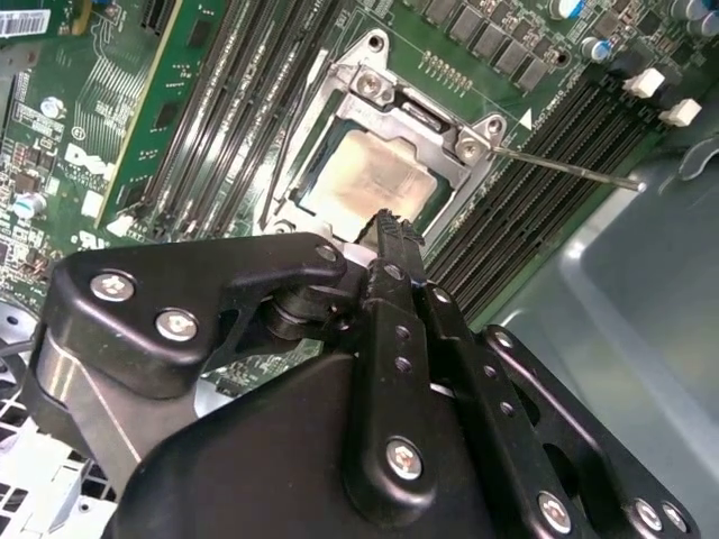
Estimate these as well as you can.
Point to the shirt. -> I can't spot any shirt.
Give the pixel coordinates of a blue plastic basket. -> I don't see any blue plastic basket in this image.
Find the cpu and give the pixel. -> 371,180
